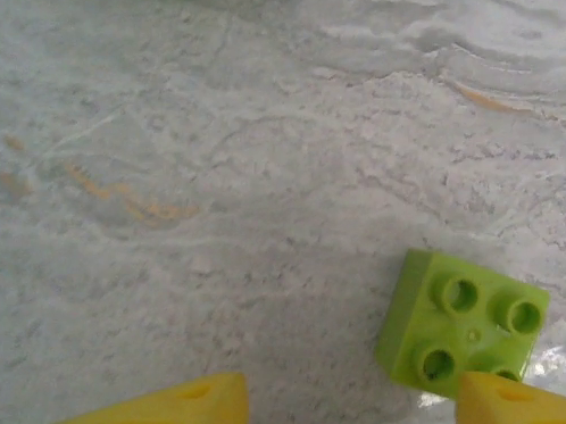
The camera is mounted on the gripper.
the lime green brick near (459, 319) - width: 36 millimeters
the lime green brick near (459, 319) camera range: 103 millimeters
